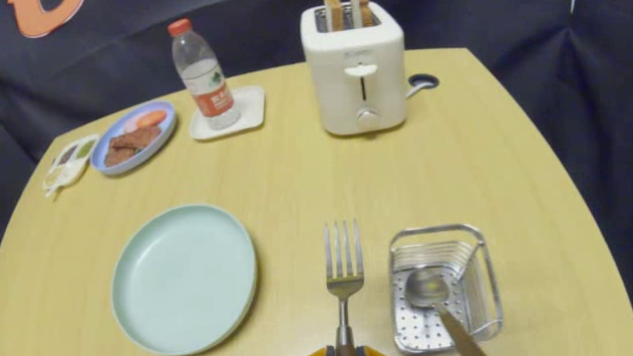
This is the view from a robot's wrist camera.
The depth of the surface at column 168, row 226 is 40 cm.
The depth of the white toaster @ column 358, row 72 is 36 cm.
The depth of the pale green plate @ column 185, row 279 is 35 cm.
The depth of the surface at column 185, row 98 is 68 cm.
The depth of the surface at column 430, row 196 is 37 cm.
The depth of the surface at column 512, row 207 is 34 cm.
